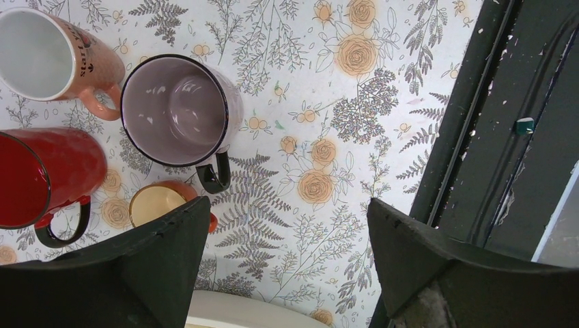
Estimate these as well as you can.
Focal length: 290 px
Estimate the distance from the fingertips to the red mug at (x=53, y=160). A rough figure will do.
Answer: The Euclidean distance from the gripper fingertips to the red mug at (x=53, y=160) is 24 centimeters.
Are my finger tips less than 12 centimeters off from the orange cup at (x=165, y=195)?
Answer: No.
